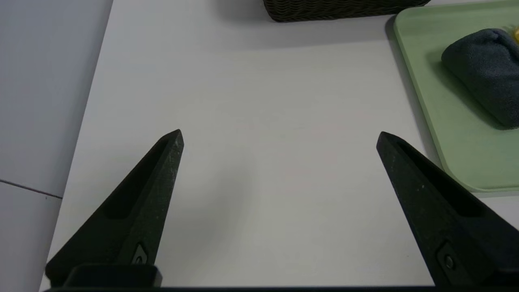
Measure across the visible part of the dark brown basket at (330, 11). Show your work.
Real span ~ 19.6 cm
Edge pixels: (267, 10), (401, 10)
Span in pixels = 401 - 267 = 134 px
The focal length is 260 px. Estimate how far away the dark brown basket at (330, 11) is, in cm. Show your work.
Distance from the camera = focal length * real span / span in pixels = 260 * 19.6 / 134 = 38.0 cm
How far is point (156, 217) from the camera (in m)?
0.09
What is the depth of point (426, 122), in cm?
31.0
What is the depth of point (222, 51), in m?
0.37
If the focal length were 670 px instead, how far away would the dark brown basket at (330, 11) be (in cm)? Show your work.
Distance from the camera = focal length * real span / span in pixels = 670 * 19.6 / 134 = 98.0 cm
